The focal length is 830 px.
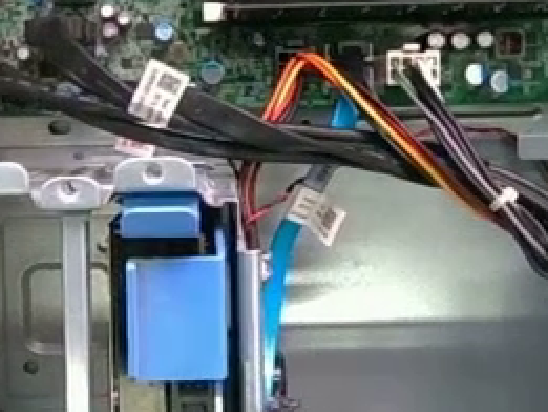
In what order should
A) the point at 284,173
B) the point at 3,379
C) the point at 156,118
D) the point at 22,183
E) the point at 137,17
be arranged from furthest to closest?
the point at 3,379 > the point at 137,17 > the point at 284,173 > the point at 156,118 > the point at 22,183

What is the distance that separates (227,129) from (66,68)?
5.7 centimetres

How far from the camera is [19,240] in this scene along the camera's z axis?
326mm

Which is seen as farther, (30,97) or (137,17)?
(137,17)

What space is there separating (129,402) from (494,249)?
0.661 ft

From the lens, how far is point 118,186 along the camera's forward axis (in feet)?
0.567

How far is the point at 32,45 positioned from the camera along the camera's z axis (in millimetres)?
270

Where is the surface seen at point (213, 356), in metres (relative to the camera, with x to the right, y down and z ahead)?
(-0.013, 0.032, 0.180)

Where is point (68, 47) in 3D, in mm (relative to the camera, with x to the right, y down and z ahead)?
(-64, -50, 252)

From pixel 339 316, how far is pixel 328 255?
0.025 m

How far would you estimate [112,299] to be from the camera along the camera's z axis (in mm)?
182

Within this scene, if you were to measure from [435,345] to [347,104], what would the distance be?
119 millimetres

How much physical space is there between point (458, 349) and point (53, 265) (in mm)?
165

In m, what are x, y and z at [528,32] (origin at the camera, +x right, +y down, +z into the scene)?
(0.095, -0.066, 0.318)

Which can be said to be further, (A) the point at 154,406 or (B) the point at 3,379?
(B) the point at 3,379

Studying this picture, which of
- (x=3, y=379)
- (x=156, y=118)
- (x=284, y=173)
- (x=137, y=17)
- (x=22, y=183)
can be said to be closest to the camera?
(x=22, y=183)

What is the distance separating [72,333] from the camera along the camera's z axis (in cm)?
18.0

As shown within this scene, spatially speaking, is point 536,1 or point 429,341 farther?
point 429,341

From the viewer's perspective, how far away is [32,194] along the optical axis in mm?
173

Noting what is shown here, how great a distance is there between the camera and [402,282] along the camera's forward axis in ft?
1.124

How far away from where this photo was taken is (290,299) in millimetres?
340

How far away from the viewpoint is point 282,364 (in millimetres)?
333

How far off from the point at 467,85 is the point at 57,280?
17.6 centimetres
